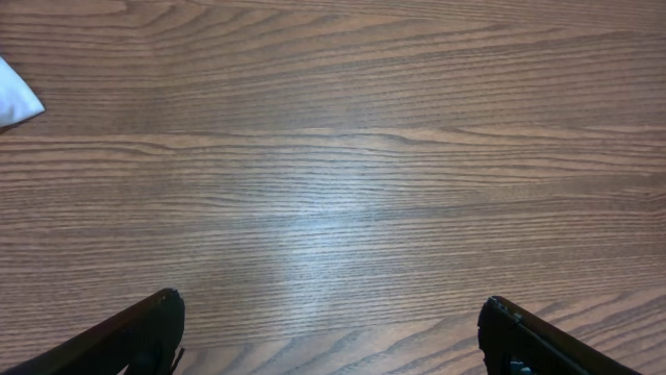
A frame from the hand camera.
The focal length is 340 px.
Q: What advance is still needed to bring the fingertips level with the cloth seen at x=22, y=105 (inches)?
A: 6.7 in
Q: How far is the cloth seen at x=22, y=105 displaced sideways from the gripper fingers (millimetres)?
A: 222 mm left
